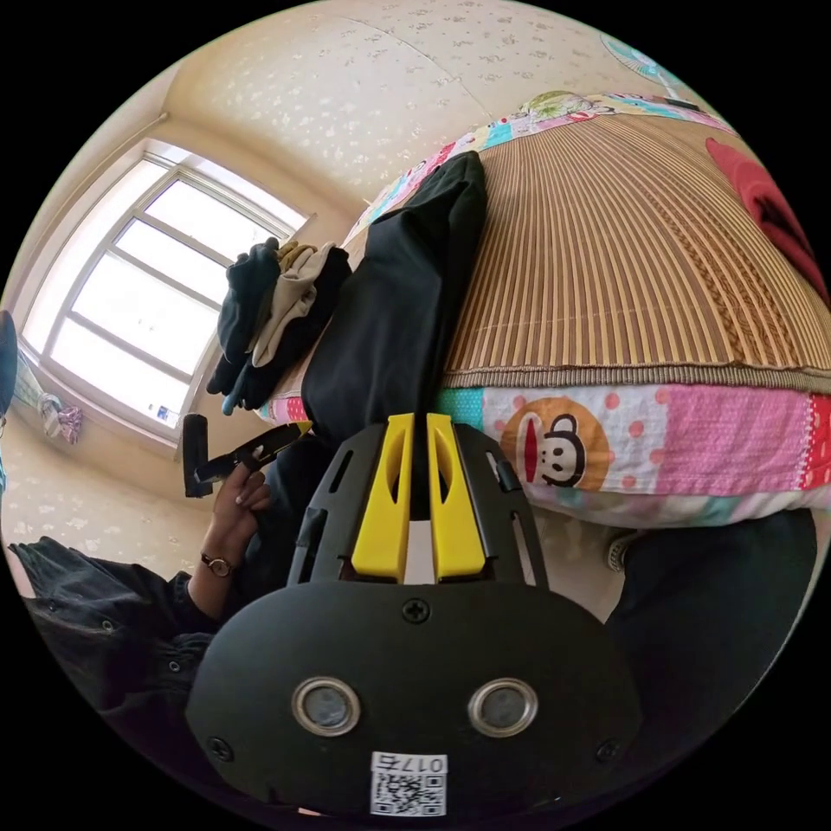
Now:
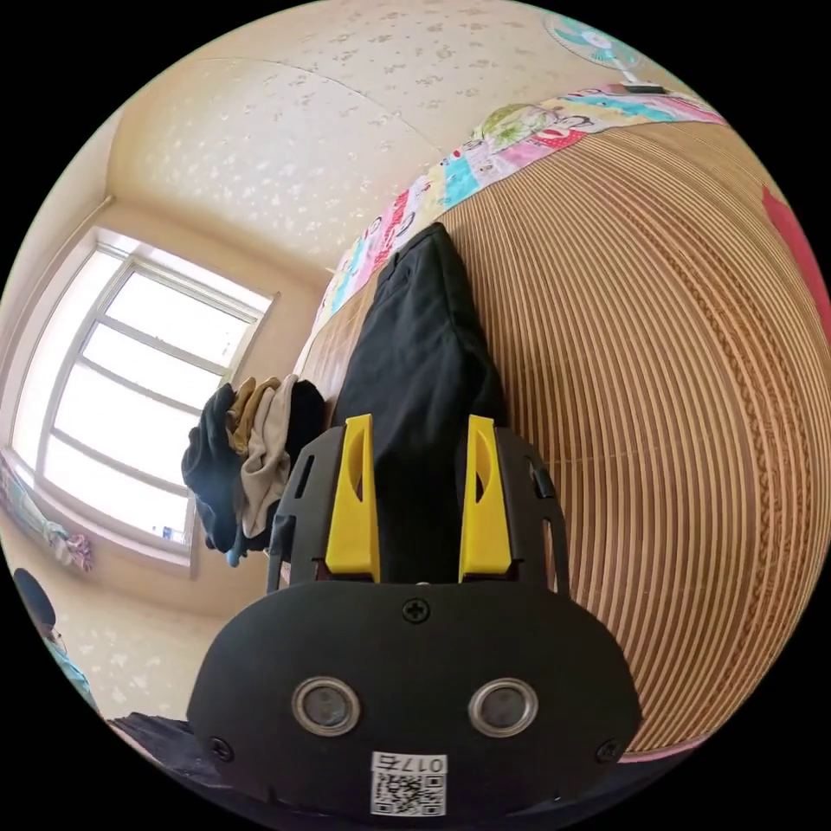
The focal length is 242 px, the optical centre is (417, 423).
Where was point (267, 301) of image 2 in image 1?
[303, 219]
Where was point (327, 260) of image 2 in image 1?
[367, 192]
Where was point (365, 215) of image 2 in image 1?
[411, 157]
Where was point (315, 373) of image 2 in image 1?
hidden
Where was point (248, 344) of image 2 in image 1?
hidden
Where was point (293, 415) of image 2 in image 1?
[326, 266]
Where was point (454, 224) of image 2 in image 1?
[485, 157]
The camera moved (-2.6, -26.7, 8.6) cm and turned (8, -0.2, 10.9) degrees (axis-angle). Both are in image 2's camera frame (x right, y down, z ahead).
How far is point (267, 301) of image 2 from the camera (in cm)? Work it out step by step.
Same point in image 1: (303, 219)
Lens distortion: too large to triangulate
Estimated depth ~ 147.1 cm
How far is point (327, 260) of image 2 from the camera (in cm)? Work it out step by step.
Same point in image 1: (367, 192)
Lens distortion: too large to triangulate
Estimated depth ~ 145.6 cm
